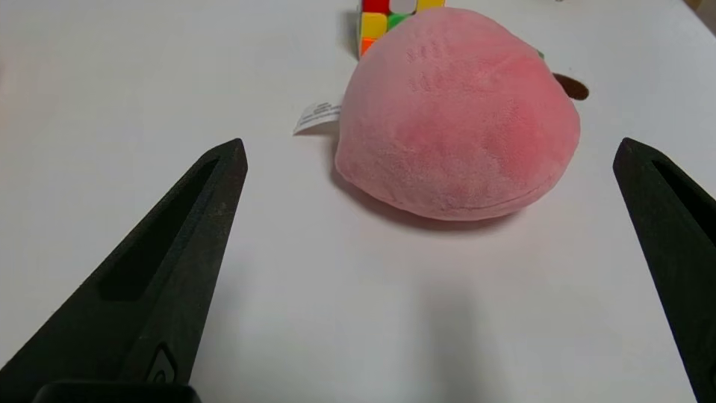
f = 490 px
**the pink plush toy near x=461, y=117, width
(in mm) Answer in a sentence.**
The pink plush toy near x=461, y=117 measures 114 millimetres across.

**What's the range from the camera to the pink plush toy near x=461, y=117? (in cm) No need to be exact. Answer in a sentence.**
The depth of the pink plush toy near x=461, y=117 is 21 centimetres.

